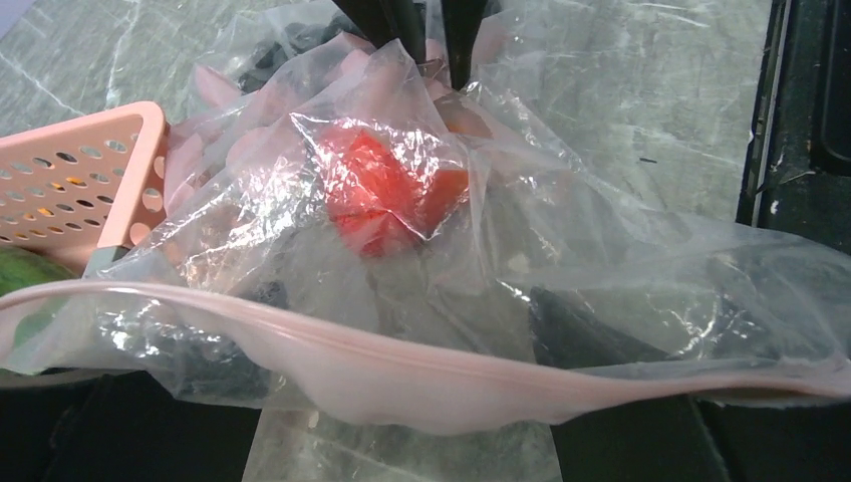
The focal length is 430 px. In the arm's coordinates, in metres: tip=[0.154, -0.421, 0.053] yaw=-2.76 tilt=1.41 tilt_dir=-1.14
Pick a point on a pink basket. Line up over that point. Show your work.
Pink basket: at (80, 166)
Spot straight below the gripper: (435, 328)
Offset right in the picture ≈ -0.157 m
Offset up in the picture ≈ 0.073 m
Picture right, in the arm's axes = (cos(yaw), sin(yaw)) = (cos(-2.76), sin(-2.76)) = (-0.928, -0.372)
Picture up, in the arm's axes = (-sin(yaw), cos(yaw)) = (0.372, -0.928)
Move = offset right × picture right + offset up × picture up = -0.157 × (-0.928, -0.372) + 0.073 × (0.372, -0.928) = (0.173, -0.009) m
Goal = tip + move = (0.154, -0.421) + (0.173, -0.009) = (0.327, -0.430) m
Distance to move = √(0.173² + (-0.009)²) = 0.173 m
Lined up already (within 0.02 m)? 0.173 ≥ 0.02, so no
